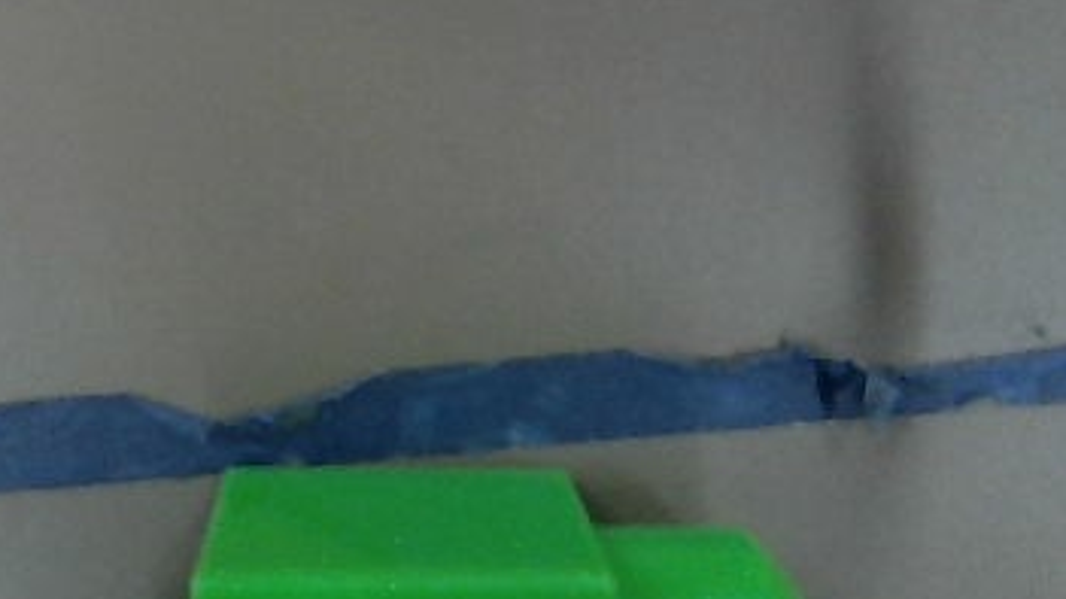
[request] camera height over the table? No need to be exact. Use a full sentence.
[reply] The camera is 6 inches above the table.
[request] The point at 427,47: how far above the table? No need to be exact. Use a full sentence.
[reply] Relative to the table, the height of the point at 427,47 is 0 inches.
